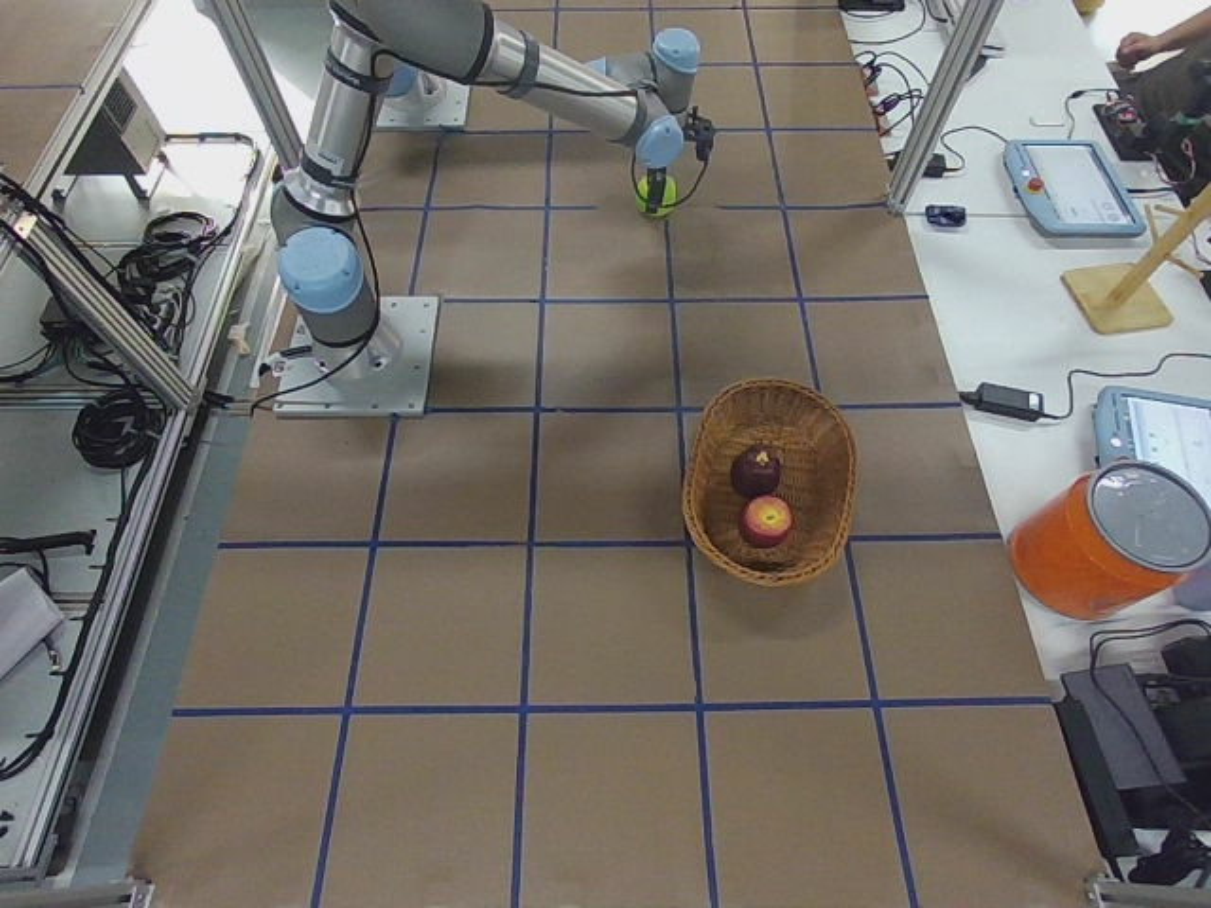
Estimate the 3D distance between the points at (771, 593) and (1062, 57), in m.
1.716
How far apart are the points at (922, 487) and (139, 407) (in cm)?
197.9
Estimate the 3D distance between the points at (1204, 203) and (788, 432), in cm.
80.2
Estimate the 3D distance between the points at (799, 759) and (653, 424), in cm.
54.0
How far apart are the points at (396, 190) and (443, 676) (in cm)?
99.8
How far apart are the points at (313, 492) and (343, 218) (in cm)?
43.4
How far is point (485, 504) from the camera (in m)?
1.094
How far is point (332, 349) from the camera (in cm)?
113.4
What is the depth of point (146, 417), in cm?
191.8
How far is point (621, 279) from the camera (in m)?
1.328
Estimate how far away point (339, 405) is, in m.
1.177
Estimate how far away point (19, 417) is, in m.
1.948
